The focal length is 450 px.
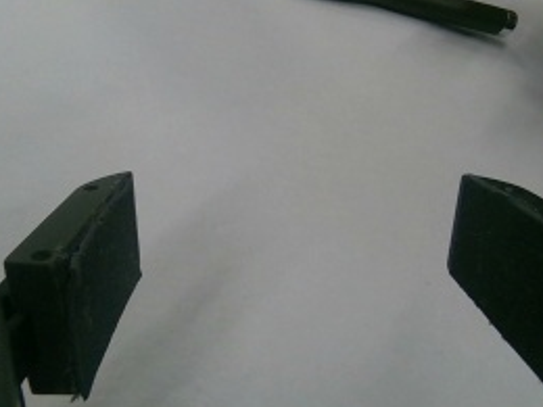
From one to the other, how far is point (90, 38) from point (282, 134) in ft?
0.33

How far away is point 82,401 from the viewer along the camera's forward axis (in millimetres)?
128

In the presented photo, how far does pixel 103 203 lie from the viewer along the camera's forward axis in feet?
0.27

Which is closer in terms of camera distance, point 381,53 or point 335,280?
point 335,280

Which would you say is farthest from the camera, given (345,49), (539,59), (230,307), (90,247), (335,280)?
(539,59)

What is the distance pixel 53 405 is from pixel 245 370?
5.9 cm

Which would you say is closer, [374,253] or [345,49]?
[374,253]

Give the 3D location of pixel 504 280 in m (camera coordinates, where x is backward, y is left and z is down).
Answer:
(-0.089, -0.045, 0.015)

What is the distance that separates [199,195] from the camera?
181 millimetres

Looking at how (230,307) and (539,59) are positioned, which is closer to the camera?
(230,307)

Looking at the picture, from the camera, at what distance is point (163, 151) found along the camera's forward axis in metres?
0.19

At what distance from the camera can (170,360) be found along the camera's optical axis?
0.472ft

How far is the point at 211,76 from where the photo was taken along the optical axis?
0.22 m

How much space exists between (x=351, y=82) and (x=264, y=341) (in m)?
0.16

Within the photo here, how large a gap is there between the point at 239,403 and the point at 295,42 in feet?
0.64

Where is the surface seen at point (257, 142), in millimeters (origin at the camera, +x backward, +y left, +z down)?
(-208, 7, -28)

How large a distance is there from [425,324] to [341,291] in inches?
1.51

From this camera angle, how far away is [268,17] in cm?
26.4

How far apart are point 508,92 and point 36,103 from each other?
0.962ft

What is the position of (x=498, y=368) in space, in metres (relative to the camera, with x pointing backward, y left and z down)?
(-0.190, -0.092, 0.067)

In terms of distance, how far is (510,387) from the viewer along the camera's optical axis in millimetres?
188

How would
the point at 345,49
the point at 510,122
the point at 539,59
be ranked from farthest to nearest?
the point at 539,59 → the point at 510,122 → the point at 345,49

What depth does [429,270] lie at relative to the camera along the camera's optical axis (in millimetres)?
205
